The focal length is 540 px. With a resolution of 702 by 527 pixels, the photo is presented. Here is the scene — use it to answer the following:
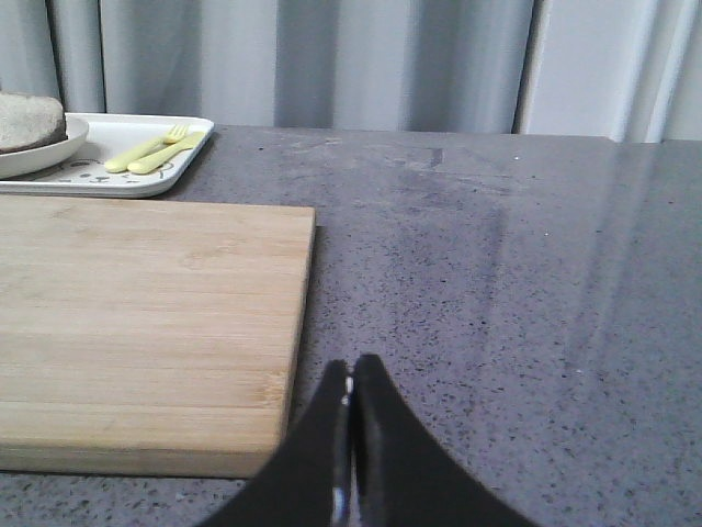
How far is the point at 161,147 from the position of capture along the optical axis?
58.0cm

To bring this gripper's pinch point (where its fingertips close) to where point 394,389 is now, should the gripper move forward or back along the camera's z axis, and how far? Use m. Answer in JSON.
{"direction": "back", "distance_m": 0.019}

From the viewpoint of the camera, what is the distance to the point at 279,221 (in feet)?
1.25

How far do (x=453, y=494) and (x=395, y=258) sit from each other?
1.007 ft

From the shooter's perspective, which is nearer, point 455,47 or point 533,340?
point 533,340

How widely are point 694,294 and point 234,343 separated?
28.8cm

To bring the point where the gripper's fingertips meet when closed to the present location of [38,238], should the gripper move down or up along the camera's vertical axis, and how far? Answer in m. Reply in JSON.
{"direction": "up", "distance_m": 0.039}

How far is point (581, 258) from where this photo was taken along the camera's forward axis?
38.5 cm

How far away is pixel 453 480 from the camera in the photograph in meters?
0.07

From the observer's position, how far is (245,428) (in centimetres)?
20.1

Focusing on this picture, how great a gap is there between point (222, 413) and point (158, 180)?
292mm

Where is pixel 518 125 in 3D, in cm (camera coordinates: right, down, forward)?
(23.7, -17.3, 75.2)

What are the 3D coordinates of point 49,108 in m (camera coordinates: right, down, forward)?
(-0.273, -0.131, 0.499)

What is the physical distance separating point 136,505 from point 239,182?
0.35m

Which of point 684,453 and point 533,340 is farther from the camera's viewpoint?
point 533,340

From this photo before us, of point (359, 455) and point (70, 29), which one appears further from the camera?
point (70, 29)

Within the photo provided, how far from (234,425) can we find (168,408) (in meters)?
0.03

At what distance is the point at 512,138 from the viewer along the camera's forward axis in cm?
71.5

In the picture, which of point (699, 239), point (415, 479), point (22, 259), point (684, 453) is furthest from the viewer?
point (699, 239)

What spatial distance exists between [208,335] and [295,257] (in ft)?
0.30

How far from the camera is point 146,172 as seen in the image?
0.50 metres

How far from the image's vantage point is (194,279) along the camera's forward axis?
302mm

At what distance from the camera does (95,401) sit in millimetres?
212

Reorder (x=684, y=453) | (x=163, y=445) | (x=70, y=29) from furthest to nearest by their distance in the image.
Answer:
(x=70, y=29)
(x=684, y=453)
(x=163, y=445)

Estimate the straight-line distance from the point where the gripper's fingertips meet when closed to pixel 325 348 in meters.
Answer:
0.16

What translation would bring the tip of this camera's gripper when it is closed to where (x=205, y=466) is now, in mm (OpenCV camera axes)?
(-54, 46, 80)

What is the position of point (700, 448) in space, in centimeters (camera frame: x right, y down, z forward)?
(14.5, 8.1, 22.3)
